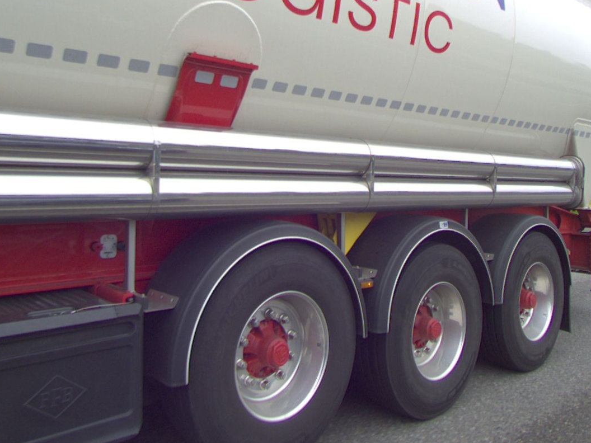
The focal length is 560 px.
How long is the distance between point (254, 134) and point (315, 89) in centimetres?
65

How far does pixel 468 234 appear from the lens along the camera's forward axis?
4.17 m

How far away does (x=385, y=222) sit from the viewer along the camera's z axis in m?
3.61

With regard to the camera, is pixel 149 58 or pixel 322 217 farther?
pixel 322 217

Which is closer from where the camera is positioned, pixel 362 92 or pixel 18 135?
pixel 18 135

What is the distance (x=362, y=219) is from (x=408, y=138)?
601 millimetres

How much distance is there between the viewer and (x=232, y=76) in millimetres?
2471

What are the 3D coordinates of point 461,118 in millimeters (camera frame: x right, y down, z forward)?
(1172, -698, 3897)

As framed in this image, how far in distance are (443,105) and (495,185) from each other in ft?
2.46

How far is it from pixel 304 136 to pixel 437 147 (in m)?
1.32

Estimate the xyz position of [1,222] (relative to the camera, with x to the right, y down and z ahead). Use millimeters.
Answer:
(-1206, 5, 2257)

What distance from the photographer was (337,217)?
362cm

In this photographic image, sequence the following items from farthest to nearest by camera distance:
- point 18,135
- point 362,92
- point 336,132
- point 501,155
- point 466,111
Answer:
point 501,155, point 466,111, point 336,132, point 362,92, point 18,135

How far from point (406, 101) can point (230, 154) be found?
4.43 feet

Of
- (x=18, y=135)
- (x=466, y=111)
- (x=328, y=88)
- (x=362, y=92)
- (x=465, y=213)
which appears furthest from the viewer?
(x=465, y=213)

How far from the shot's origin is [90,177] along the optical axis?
395 cm

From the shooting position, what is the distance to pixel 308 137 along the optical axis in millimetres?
3030

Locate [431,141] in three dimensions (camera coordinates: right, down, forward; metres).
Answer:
(0.95, -0.54, 3.85)

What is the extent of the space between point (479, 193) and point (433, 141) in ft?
1.51

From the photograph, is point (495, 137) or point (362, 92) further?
point (495, 137)

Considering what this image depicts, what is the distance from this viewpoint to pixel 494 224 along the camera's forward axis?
4459 millimetres

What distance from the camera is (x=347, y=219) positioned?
368 centimetres

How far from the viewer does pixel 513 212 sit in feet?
14.8
